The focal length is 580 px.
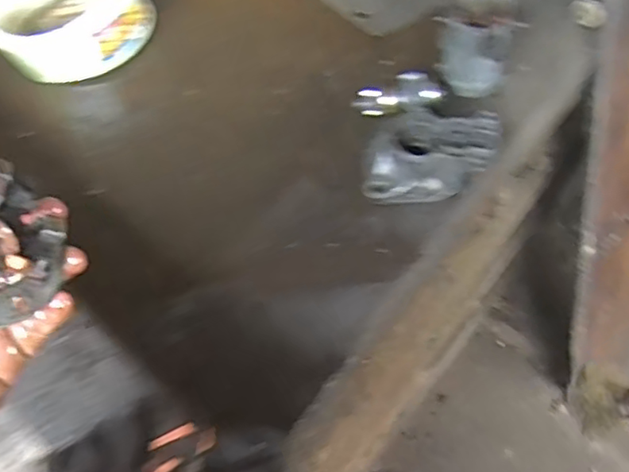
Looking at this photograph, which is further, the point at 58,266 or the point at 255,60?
the point at 255,60

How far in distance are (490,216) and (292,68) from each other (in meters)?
0.36

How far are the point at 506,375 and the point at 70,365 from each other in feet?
3.52

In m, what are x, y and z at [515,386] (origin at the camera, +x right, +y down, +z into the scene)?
(0.449, 0.335, 1.289)

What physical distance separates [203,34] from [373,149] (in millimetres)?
330

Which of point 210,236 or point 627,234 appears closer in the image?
point 210,236

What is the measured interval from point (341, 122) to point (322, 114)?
0.03 m

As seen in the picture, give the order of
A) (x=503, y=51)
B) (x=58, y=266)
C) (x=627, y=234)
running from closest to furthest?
1. (x=58, y=266)
2. (x=503, y=51)
3. (x=627, y=234)

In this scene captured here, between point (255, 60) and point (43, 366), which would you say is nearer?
point (43, 366)

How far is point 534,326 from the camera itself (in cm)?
135.2

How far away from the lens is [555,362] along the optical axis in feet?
4.37

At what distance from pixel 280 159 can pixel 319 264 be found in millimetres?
140

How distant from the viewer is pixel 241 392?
0.55 m

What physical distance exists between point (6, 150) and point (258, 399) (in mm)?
464

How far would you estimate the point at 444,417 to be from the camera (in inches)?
50.61

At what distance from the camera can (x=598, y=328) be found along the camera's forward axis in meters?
1.04

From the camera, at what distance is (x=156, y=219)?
2.127 feet

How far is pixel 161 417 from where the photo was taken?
1.295ft

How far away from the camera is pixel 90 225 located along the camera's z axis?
64.5cm

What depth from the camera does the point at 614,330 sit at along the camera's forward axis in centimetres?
108.8

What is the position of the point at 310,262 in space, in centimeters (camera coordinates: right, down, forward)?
(-0.4, 2.8, 62.0)

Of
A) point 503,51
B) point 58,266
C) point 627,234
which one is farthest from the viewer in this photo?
point 627,234

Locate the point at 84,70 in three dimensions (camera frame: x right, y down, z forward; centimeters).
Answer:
(-29.5, -21.3, 75.0)
